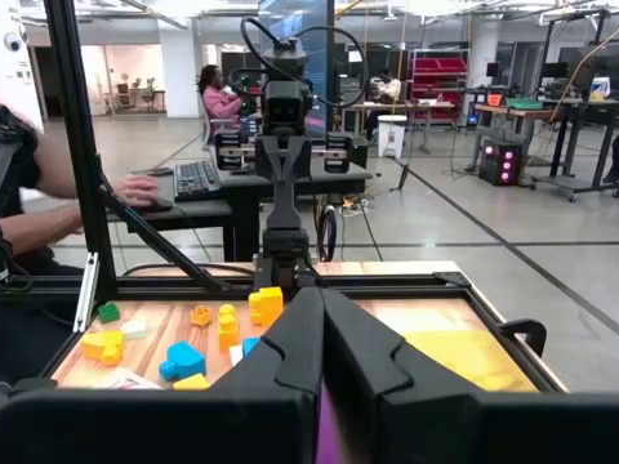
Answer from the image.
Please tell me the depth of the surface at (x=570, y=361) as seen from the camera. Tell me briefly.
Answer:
Around 2.15 metres.
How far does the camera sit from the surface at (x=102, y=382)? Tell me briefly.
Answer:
0.60 metres.
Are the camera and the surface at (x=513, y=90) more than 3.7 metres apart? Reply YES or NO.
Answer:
YES.
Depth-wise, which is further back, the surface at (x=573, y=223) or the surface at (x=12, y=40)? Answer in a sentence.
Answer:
The surface at (x=573, y=223) is further.
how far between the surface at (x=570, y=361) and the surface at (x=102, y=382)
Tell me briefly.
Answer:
~2.26 metres
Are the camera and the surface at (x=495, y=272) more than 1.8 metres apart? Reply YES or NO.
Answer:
YES.
